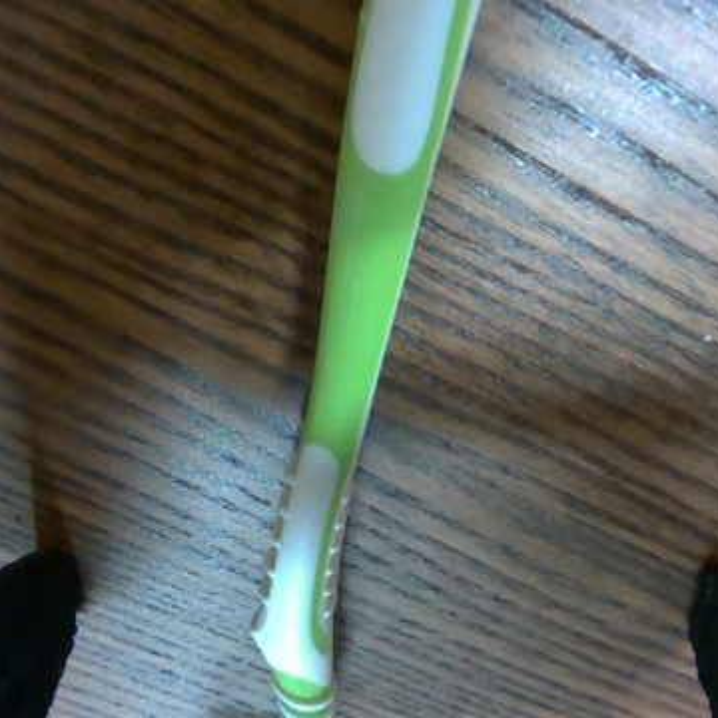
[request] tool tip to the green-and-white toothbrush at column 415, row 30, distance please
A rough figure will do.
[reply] 7 centimetres
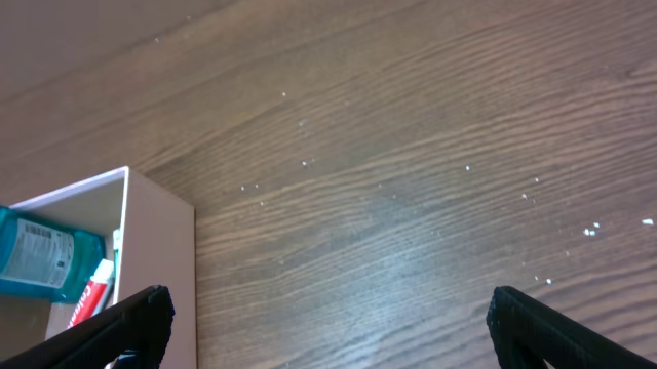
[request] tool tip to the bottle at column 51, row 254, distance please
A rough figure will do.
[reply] 36 centimetres
